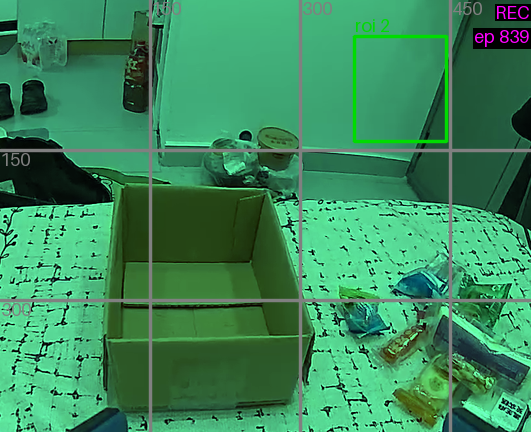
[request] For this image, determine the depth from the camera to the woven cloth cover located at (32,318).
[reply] 42.5 centimeters
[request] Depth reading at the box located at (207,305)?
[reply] 47.3 centimeters
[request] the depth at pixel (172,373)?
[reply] 33.6 centimeters
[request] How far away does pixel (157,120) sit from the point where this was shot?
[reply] 168.9 centimeters
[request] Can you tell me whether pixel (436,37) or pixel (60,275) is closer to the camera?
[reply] Pixel (60,275)
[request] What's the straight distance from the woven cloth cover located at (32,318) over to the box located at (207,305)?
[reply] 17.7 centimeters
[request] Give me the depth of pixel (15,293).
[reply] 44.8 centimeters
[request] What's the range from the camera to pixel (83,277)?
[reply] 48.2 centimeters
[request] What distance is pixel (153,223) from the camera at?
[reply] 48.9 centimeters
